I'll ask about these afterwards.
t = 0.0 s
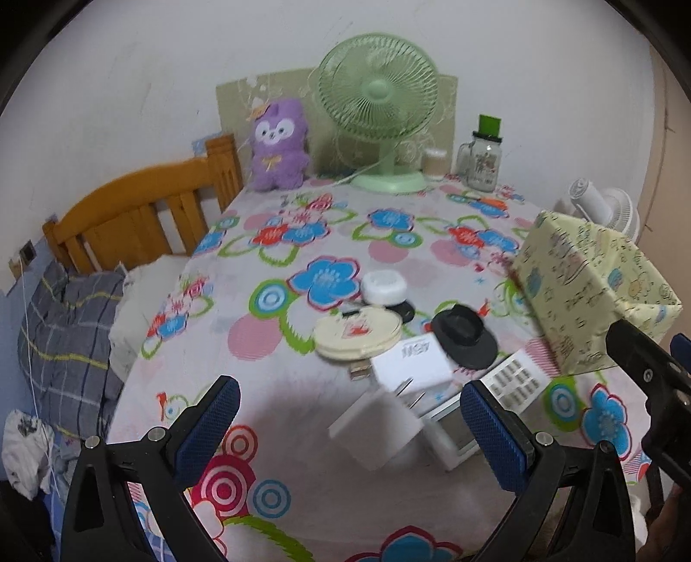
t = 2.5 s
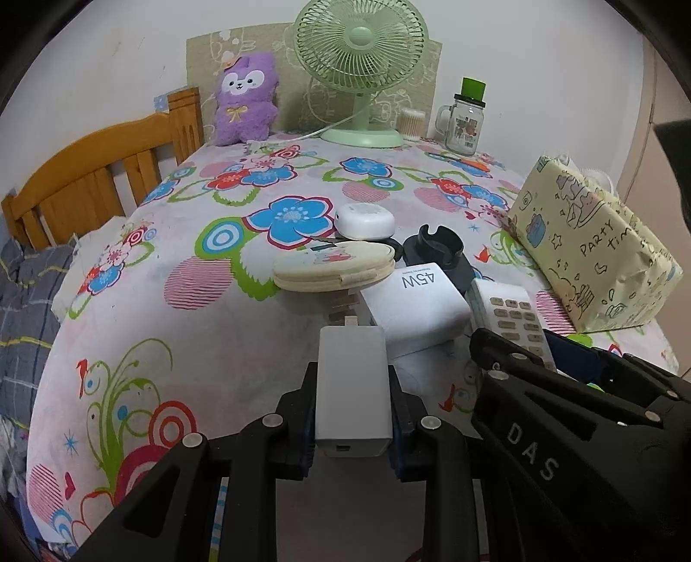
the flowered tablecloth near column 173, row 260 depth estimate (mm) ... 183
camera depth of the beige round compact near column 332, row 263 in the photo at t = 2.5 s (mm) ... 139
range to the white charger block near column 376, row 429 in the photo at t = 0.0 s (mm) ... 150
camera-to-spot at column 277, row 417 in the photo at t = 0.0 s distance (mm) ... 185
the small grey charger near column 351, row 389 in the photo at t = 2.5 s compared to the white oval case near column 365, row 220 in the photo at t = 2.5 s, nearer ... small grey charger
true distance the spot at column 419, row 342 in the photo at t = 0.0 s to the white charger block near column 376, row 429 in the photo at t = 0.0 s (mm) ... 79
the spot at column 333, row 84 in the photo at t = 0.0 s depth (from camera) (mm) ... 338
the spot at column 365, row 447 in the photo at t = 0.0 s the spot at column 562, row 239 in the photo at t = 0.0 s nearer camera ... spot at column 365, row 447 in the photo at t = 0.0 s
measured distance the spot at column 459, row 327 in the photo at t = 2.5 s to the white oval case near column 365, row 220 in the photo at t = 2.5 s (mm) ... 103
